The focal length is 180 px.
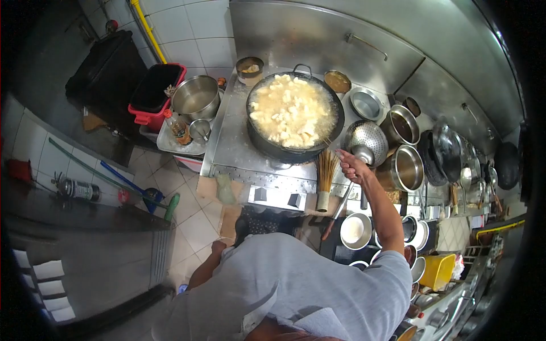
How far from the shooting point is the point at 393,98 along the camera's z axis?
0.95 meters

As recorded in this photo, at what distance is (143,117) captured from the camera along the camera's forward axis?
86.5 cm

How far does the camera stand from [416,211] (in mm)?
728

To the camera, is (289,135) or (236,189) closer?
(289,135)

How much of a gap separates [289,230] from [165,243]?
1.02 metres

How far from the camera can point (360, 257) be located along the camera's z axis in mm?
679

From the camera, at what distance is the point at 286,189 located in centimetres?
80.7

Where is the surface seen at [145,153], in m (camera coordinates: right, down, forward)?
(-1.248, -0.086, 1.508)

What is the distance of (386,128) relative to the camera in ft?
2.54

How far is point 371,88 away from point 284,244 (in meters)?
1.19

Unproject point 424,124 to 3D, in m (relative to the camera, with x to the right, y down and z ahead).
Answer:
(1.136, -0.265, 0.831)

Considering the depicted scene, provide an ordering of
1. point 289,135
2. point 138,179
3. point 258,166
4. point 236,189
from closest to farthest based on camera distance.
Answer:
point 289,135, point 236,189, point 258,166, point 138,179

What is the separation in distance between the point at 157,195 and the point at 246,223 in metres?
0.87

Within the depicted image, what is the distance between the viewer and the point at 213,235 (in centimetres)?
134.2

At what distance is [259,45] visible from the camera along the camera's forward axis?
0.98 meters

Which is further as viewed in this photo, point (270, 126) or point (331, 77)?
point (331, 77)

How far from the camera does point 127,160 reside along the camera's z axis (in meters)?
1.37

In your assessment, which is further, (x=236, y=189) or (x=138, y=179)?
(x=138, y=179)

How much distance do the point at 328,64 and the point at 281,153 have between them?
2.296 feet

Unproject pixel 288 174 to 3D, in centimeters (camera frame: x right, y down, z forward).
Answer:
(11.1, 6.0, 83.2)

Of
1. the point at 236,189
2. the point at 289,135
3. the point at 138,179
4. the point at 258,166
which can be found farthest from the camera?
the point at 138,179

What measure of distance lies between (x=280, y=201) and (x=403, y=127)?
81.9cm

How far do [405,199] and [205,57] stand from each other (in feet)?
5.33
